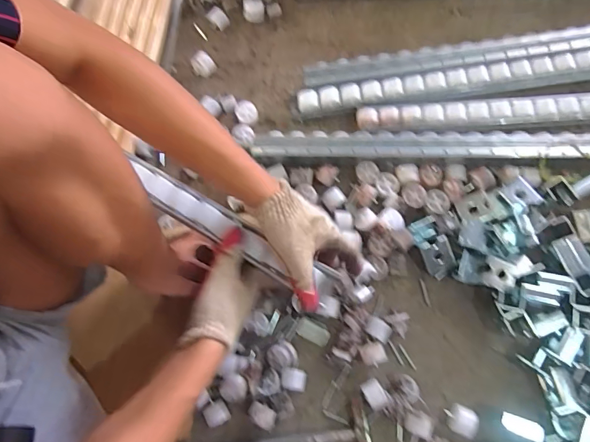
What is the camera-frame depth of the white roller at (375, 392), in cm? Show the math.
Opposite edges: (365, 381), (385, 408)
Actual span across the view ≈ 4.7 cm
Apparent span = √((385 - 365)² + (408 - 381)²) = 34 px
Focal length ≈ 410 px
Distance from the camera = focal length × actual span / apparent span = 410 × 4.7 / 34 = 56.7 cm
